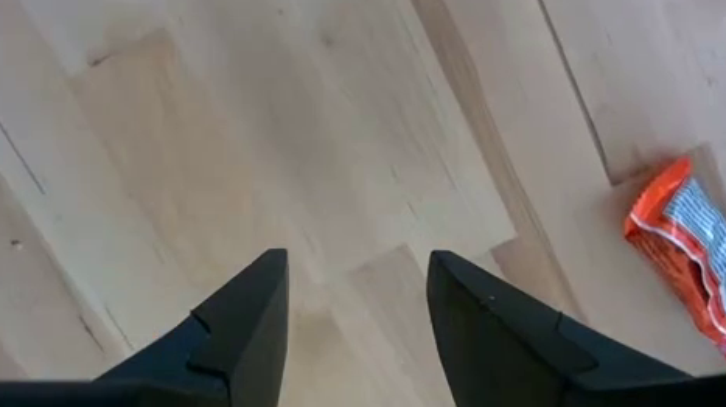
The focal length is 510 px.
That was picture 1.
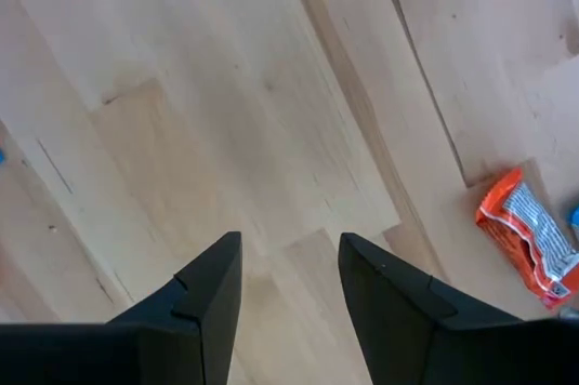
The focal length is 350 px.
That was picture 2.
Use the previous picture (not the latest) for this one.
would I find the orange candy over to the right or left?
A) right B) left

A

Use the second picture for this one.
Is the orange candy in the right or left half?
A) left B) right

B

